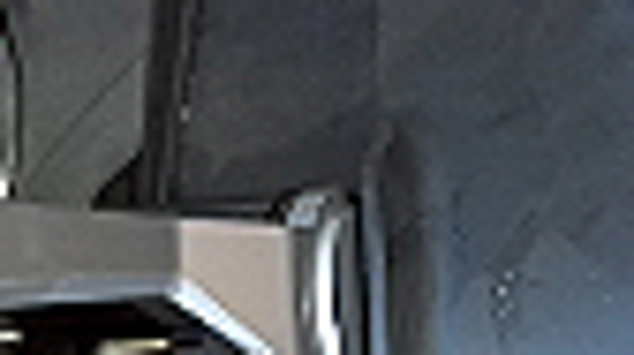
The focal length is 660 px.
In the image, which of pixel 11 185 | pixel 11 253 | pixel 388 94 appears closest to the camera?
pixel 11 253

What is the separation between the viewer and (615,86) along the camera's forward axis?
0.386 m

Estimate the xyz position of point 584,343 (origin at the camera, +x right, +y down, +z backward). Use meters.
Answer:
(0.154, 0.095, -0.358)

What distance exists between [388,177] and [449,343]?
11.2 centimetres

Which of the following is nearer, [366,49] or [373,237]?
[373,237]

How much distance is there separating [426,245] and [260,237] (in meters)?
0.131

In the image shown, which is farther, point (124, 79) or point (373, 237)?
point (124, 79)

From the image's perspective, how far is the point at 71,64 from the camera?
0.564 meters

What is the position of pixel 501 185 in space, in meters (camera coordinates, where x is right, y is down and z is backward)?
(0.115, 0.005, -0.398)

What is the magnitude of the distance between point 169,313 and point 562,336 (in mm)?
221

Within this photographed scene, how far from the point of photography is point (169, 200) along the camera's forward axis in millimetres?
519

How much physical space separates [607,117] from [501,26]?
0.091m

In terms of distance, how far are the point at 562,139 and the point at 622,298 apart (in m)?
0.101

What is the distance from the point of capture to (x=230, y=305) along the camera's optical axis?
0.959 ft

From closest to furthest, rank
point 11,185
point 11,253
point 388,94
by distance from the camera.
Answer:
point 11,253 < point 388,94 < point 11,185

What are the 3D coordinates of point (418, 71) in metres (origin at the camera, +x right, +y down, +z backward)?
(0.069, -0.070, -0.441)

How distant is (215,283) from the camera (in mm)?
286

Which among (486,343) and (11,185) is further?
(11,185)

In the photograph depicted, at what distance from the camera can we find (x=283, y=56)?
524 mm

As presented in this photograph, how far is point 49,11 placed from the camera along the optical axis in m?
0.588

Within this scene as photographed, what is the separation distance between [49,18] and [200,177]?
0.654ft

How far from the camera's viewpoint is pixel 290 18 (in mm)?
533

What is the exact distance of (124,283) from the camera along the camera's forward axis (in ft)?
0.792
